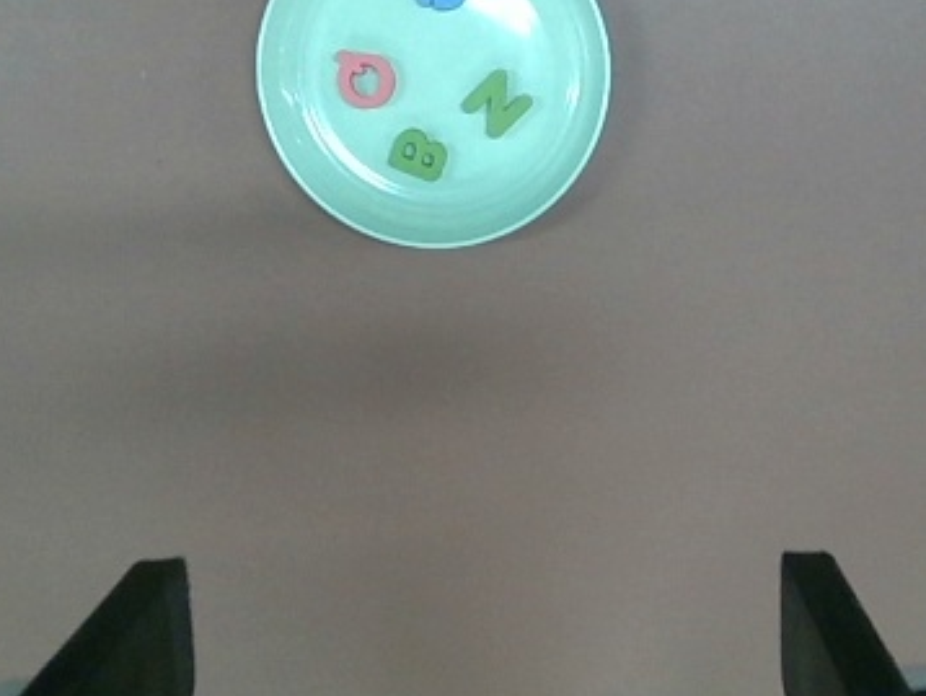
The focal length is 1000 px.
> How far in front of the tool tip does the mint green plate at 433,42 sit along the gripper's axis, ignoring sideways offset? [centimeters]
About 43.1cm, forward only.
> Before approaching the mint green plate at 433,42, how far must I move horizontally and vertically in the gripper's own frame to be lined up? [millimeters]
It's 53mm left and 106mm up.
